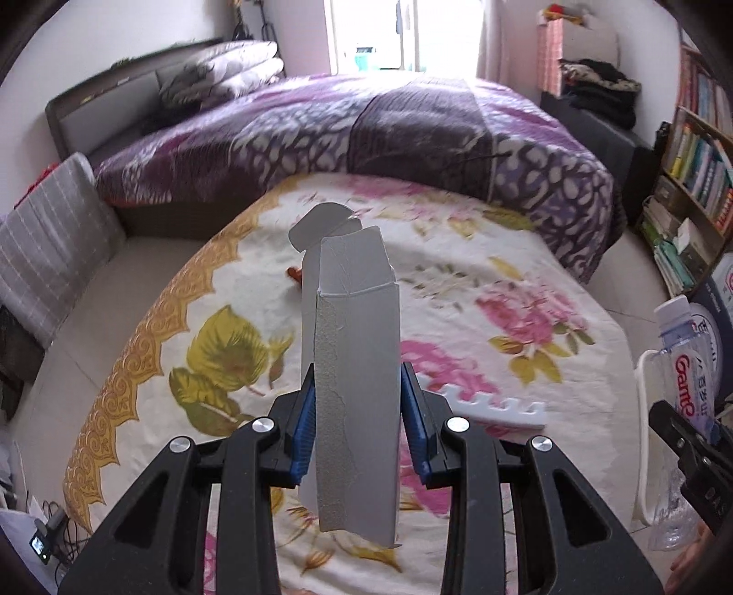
The spot at pixel (389, 420) and the floral bedsheet at (481, 284) sit about 24cm from each other.
From the lens, the spot at pixel (324, 145) is about 47cm away.
The z-distance from the camera to the spot at pixel (389, 420) is 9cm.
Of the floral bedsheet at (481, 284) and the spot at pixel (270, 392), the camera is farther from the floral bedsheet at (481, 284).
The estimated depth of the spot at pixel (479, 119) from the camera is 46cm.
In camera coordinates, the spot at pixel (176, 416) has a depth of 22cm.
The distance separating the spot at pixel (324, 145) and the spot at pixel (180, 363) is roughly 44cm.
distance from the spot at pixel (125, 248) to the spot at pixel (270, 392) is roughly 120cm
